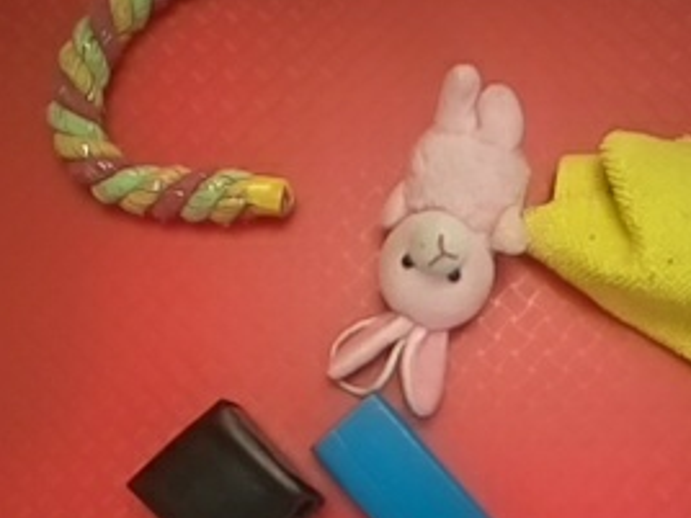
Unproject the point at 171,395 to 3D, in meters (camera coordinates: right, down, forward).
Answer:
(-0.060, 0.046, 0.297)

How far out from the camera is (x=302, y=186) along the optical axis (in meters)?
0.311

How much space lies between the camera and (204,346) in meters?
0.300

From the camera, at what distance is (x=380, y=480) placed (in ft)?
0.880

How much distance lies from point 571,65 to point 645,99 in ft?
0.097

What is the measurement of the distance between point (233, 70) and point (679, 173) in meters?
0.161

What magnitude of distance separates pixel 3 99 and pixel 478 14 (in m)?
0.175

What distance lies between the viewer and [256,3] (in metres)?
0.330

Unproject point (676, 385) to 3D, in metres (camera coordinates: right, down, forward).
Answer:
(0.111, 0.041, 0.276)

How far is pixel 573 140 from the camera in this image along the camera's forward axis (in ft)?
0.995

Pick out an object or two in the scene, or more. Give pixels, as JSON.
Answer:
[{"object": "multicolored rope", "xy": [83, 76]}]

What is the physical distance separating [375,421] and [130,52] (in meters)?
0.163

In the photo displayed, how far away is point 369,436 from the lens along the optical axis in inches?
10.71

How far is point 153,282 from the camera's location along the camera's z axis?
1.013ft

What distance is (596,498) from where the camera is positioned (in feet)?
0.887
